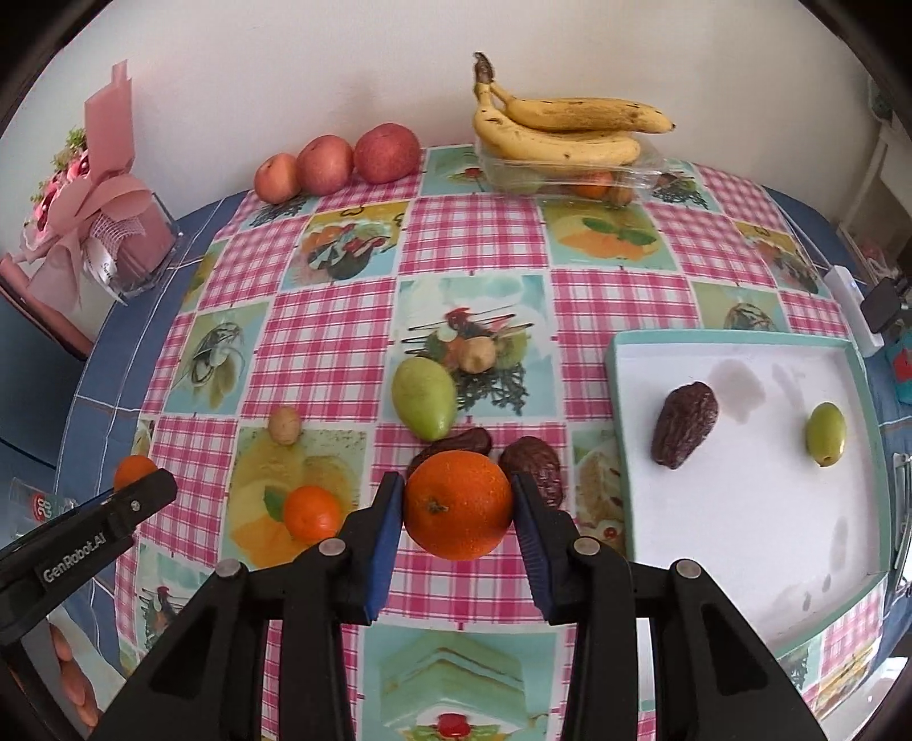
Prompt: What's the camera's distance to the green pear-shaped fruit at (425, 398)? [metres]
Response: 0.196 m.

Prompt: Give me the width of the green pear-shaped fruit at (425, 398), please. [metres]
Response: 0.038 m.

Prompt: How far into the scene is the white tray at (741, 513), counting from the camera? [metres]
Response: 0.165 m.

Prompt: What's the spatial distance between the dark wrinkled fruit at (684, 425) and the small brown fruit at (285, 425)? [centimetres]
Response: 25.2 cm.

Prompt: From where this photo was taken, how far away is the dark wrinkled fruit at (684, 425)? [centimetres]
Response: 17.3 cm.

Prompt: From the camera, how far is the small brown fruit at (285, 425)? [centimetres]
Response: 21.6 cm.

